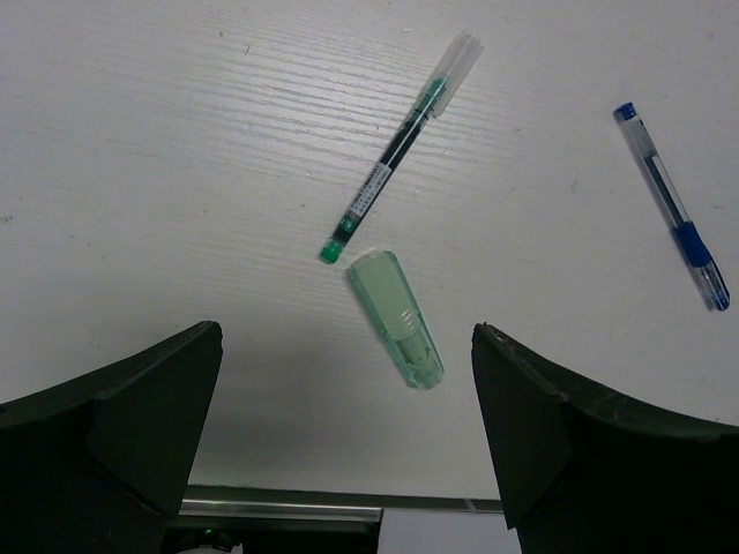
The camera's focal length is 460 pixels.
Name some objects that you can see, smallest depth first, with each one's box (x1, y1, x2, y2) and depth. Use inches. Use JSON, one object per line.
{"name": "green pen", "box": [321, 31, 483, 264], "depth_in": 9.5}
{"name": "green highlighter", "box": [349, 250, 443, 389], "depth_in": 9.6}
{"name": "blue pen", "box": [615, 103, 730, 310], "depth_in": 11.2}

